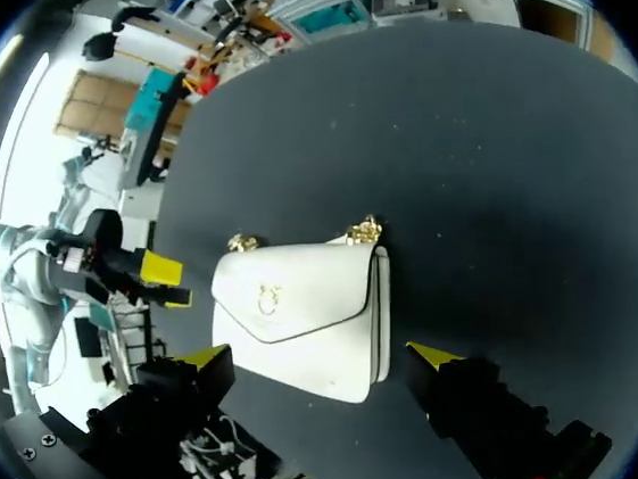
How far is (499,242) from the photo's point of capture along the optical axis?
0.524 ft

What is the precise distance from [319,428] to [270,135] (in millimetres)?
408

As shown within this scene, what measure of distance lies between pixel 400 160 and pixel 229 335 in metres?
0.264

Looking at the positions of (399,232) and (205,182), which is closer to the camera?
(399,232)

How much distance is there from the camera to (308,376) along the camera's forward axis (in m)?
0.185

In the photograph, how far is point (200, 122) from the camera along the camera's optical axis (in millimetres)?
521

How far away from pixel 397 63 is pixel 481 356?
0.336 metres

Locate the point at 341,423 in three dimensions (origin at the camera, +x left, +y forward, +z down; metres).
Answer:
(-0.026, 0.211, 0.205)

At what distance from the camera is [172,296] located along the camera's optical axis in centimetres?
24.6

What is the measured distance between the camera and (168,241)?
0.516m

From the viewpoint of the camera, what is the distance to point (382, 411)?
7.49 inches

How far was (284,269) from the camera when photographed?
0.215 m

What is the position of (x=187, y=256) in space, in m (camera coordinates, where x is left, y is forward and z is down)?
(0.270, 0.440, 0.031)

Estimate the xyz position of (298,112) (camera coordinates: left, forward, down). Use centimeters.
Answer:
(2.9, 31.4, -18.5)

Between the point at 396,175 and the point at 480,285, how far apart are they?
0.128m

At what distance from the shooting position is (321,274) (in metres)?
0.192

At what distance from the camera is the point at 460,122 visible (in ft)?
0.620

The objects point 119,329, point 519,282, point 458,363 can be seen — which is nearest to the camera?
point 458,363

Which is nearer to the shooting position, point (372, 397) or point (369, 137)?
point (372, 397)

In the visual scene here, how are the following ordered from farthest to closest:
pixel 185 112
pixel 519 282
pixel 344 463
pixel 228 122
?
1. pixel 185 112
2. pixel 228 122
3. pixel 344 463
4. pixel 519 282

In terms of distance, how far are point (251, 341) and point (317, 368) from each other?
81 millimetres

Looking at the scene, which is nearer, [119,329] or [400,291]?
[400,291]

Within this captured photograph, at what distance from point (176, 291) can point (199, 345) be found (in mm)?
201
